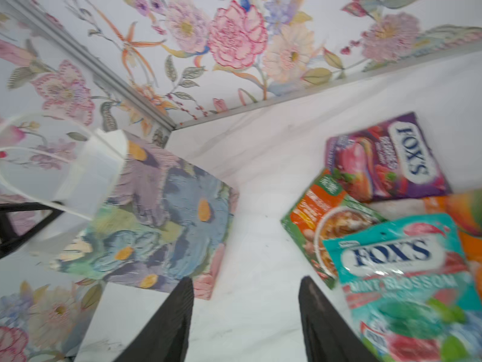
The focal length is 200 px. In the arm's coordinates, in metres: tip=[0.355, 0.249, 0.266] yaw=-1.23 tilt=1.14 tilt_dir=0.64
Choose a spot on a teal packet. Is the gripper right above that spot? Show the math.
Teal packet: at (419, 315)
Going straight down, the gripper lands at: (345, 305)
Offset right in the image ≈ 0.076 m
Offset up in the image ≈ -0.011 m
Image right, in the arm's axes = (cos(yaw), sin(yaw)) = (cos(-1.23), sin(-1.23)) = (0.334, -0.942)
Image up, in the arm's axes = (-sin(yaw), cos(yaw)) = (0.942, 0.334)
Move = offset right * image right + offset up * image up = 0.076 * (0.334, -0.942) + (-0.011) * (0.942, 0.334) = (0.015, -0.075) m
Target = tip + move = (0.355, 0.249) + (0.015, -0.075) = (0.370, 0.174) m
Length of the move = sqrt(0.015^2 + (-0.075)^2) = 0.076 m
Lined up (within 0.02 m)? 0.076 >= 0.02, so no
